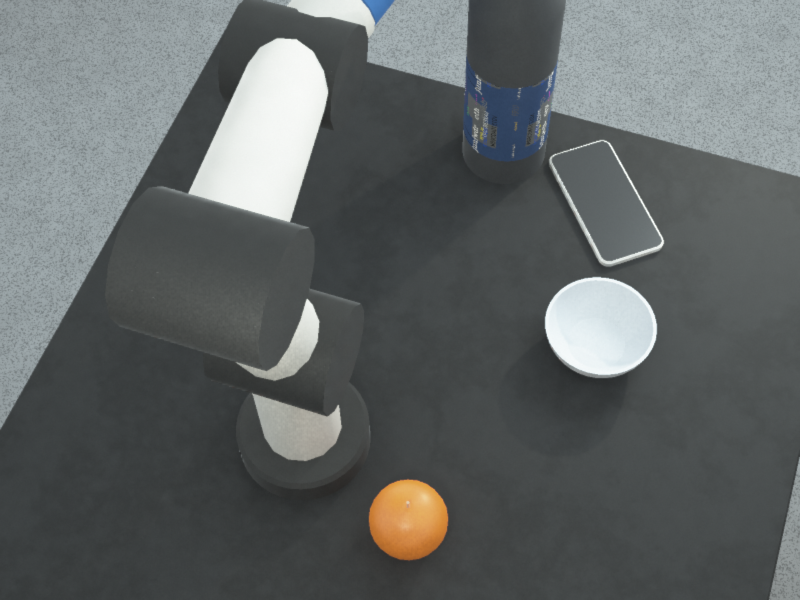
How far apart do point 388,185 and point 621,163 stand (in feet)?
0.813

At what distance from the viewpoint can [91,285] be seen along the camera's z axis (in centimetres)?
125.4

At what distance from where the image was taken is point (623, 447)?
45.51 inches

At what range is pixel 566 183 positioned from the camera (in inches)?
51.04

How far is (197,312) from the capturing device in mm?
744

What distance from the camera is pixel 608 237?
126.2 cm

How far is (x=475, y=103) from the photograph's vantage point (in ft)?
4.000

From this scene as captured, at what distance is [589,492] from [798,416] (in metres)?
0.214

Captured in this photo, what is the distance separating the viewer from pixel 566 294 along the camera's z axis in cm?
120.2

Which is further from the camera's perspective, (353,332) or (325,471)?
(325,471)

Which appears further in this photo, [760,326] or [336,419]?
[760,326]

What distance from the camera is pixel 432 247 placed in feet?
4.166

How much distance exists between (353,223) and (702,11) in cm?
147.1

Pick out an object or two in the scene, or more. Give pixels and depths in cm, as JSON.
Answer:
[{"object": "bowl", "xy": [600, 327], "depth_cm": 121.5}]

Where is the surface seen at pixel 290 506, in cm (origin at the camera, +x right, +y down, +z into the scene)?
(-10.0, 18.8, 113.3)

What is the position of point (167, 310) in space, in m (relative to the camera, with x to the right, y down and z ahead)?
(-0.140, 0.006, 0.749)

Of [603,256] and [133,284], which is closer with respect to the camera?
[133,284]

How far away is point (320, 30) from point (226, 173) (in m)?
0.249
